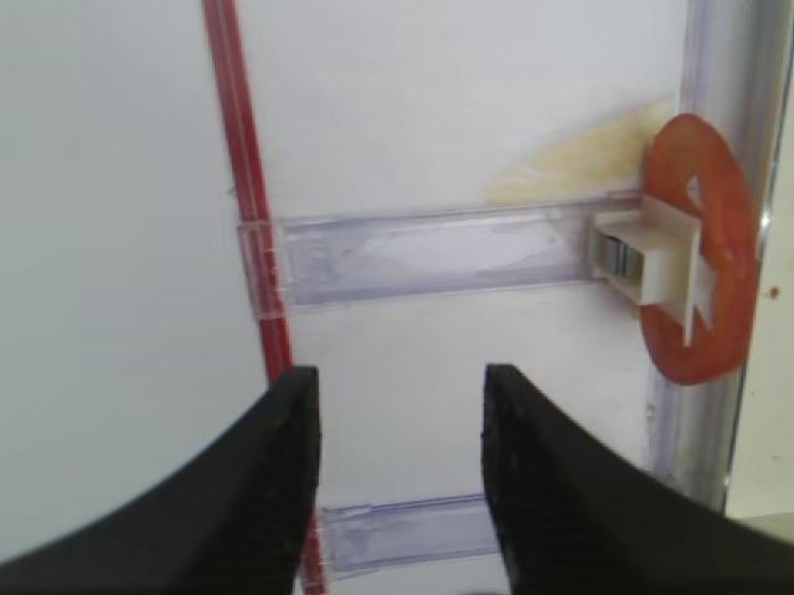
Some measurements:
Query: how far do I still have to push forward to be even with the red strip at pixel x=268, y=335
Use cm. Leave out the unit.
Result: 11.6
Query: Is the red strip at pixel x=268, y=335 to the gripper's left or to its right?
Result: left
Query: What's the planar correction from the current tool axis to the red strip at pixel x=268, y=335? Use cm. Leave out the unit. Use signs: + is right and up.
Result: -5.2, -4.5
